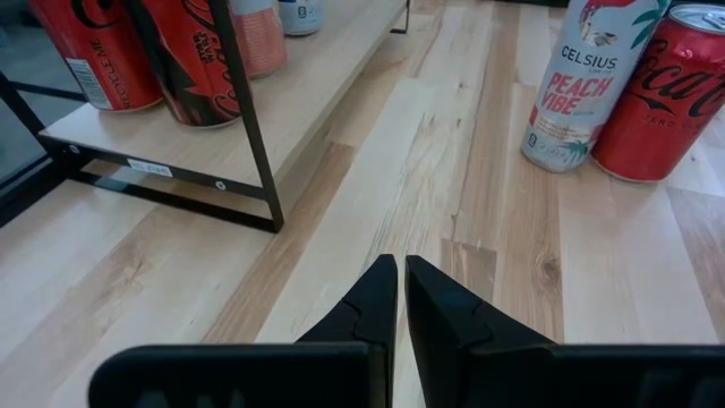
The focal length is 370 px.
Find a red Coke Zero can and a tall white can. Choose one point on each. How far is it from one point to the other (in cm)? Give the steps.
Red Coke Zero can: pixel (175, 23), depth ≈ 22.6 cm
Tall white can: pixel (607, 26), depth ≈ 23.0 cm
Difference in the image plane ≈ 27.2 cm
Depth difference = 23.0 − 22.6 = 0.4 cm
Distance = √(difference in the image plane² + depth difference²) = √(27.2² + 0.4²) = 27.2 cm
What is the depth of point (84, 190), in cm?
29.9
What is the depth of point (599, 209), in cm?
28.9
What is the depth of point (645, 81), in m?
0.26
